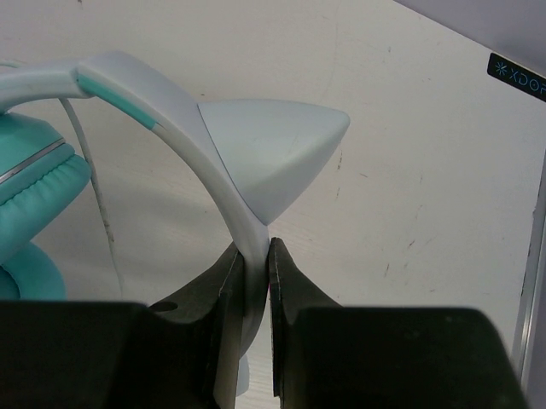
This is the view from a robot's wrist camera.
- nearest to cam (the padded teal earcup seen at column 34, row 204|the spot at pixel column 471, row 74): The padded teal earcup seen at column 34, row 204
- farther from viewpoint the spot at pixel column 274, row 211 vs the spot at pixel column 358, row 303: The spot at pixel column 358, row 303
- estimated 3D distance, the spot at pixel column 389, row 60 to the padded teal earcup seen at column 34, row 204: 0.418m
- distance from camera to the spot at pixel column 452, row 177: 0.413m
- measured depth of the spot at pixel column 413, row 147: 0.405m
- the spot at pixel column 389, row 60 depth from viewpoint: 0.411m
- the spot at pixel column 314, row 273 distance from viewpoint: 0.362m
